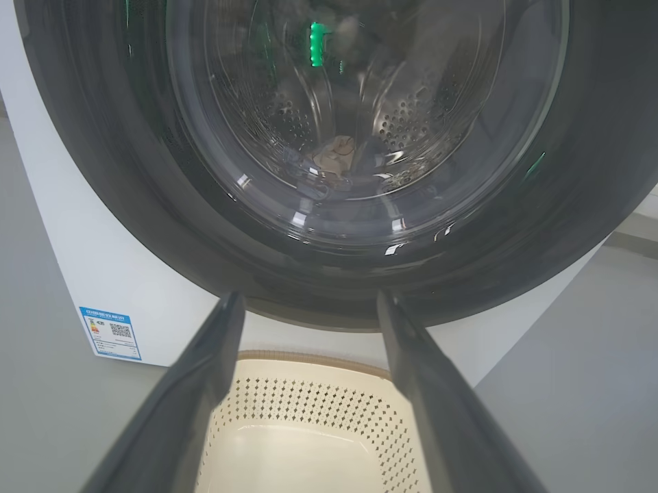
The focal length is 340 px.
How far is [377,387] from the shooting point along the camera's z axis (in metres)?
0.44

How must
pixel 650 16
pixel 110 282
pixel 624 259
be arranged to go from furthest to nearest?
pixel 624 259, pixel 110 282, pixel 650 16

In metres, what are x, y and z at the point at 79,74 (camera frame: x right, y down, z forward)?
(-0.160, -0.111, 0.204)

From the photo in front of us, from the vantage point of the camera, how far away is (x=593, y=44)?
0.21 meters

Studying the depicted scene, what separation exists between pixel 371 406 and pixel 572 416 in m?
0.42

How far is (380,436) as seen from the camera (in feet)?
1.54

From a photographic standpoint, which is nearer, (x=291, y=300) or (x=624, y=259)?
(x=291, y=300)

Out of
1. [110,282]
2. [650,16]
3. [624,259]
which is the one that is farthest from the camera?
[624,259]

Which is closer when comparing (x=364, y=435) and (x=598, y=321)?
(x=364, y=435)

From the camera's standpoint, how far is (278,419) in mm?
473

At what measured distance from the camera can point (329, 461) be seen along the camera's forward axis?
0.47 meters

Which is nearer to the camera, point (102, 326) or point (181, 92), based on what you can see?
point (181, 92)

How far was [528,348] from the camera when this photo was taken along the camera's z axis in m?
0.71

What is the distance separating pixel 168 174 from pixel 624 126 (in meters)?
0.34

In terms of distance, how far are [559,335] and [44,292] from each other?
3.413 feet

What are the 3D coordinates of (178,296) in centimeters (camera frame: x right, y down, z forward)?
(-17.3, 5.8, 38.6)

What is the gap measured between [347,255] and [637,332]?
3.125ft

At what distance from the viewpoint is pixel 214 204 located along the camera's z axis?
0.30m

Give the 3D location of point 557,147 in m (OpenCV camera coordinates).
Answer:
(0.177, -0.077, 0.258)

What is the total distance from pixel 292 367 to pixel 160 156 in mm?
289

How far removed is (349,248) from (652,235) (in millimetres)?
1521

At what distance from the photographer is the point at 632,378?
0.72 m

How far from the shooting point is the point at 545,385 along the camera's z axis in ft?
2.13
